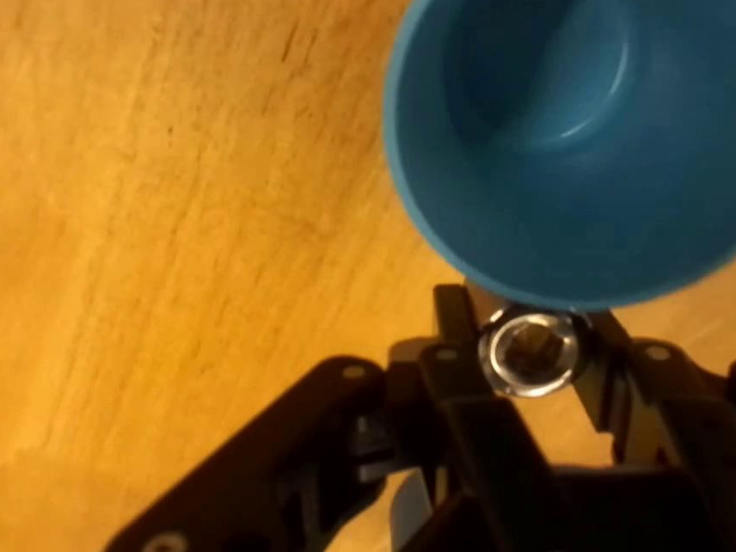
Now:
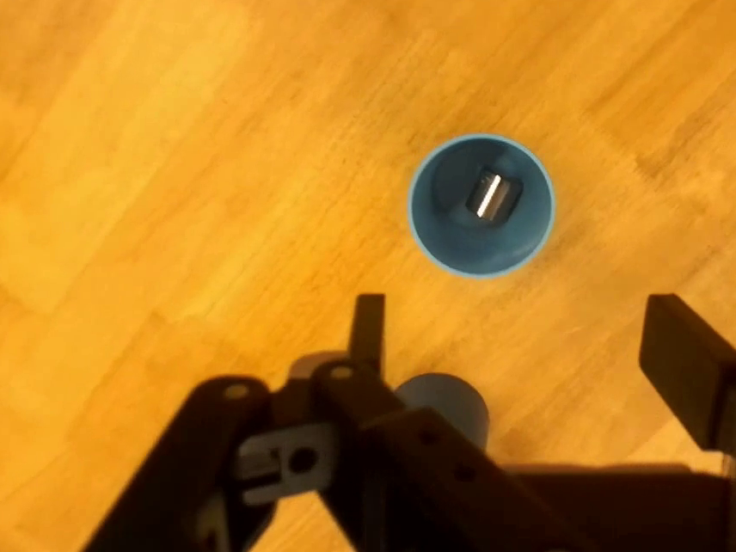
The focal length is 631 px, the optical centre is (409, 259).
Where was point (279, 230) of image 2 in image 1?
[104, 284]
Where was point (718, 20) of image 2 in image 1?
out of view
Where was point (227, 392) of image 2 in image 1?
on the gripper
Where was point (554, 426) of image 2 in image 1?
hidden
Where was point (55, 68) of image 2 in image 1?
out of view
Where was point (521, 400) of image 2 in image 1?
hidden
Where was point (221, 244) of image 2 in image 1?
[17, 332]
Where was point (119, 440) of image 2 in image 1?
out of view
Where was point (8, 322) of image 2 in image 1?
out of view
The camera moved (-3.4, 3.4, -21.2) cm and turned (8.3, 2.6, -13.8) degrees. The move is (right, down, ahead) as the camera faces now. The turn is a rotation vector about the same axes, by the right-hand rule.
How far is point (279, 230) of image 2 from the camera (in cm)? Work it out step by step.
In image 1: (104, 284)
Lens distortion: small
With the camera's turn undone = (104, 284) rotated by (-8.3, -2.6, 13.8) degrees = (57, 297)
Parallax in x = 57 - 279 = -222 px
Pixels from centre = 57 - 409 = -352 px
Depth = (focal length * move right - pixels from centre * move ahead) / parallax = (631 * (-3.4) - (-352) * (-21.2)) / (-222) = (-2145.4 - 7462.4) / (-222) = -9607.8 / (-222) = 43.3 cm
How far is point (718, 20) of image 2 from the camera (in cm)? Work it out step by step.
In image 1: out of view, so can't triangulate
Estimated depth ~ 37.2 cm
